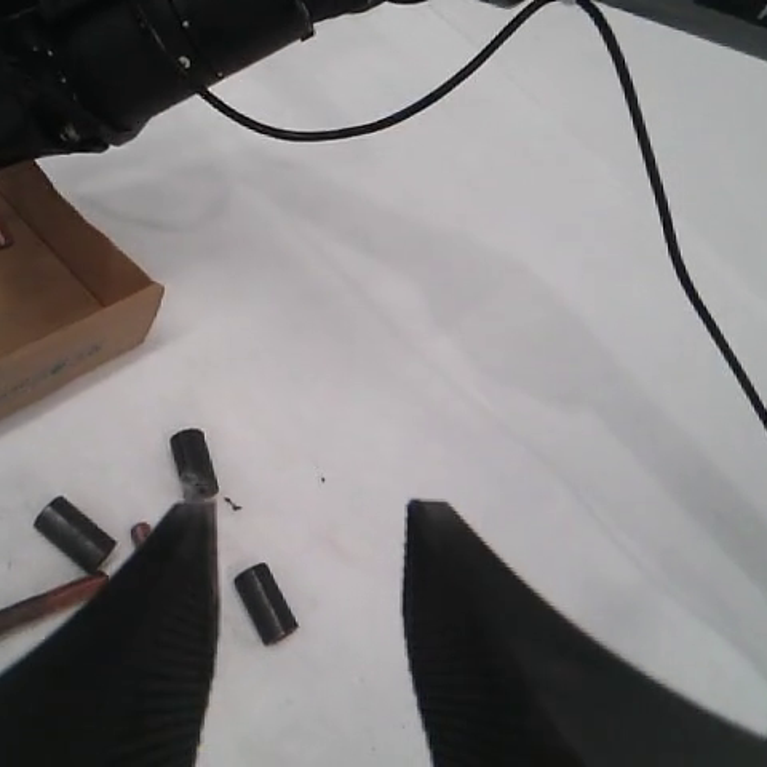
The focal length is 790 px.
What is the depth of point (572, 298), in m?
0.617
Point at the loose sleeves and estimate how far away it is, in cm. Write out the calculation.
Position in the image: (266, 601)
Opposite edges: (248, 569), (282, 638)
Apparent size = sqrt((282 - 248)^2 + (638 - 569)^2) = 77 px
Actual size: about 3.4 cm
Depth = focal length * actual size / apparent size = 790 * 3.4 / 77 = 34.9 cm
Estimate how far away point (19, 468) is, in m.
0.367
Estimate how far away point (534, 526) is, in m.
0.468
